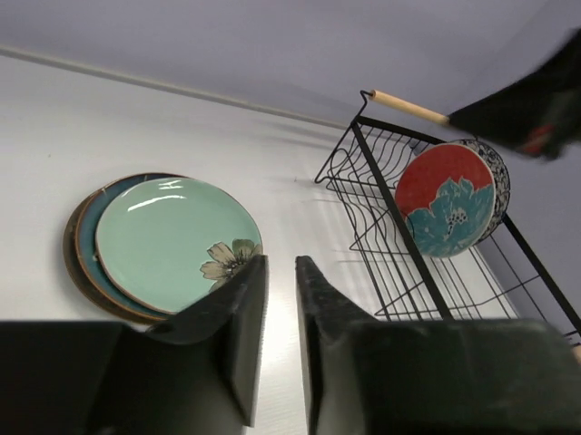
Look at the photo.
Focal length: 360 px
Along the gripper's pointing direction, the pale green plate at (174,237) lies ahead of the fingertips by 7.1 in.
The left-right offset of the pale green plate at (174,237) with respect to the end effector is 5.5 in left.
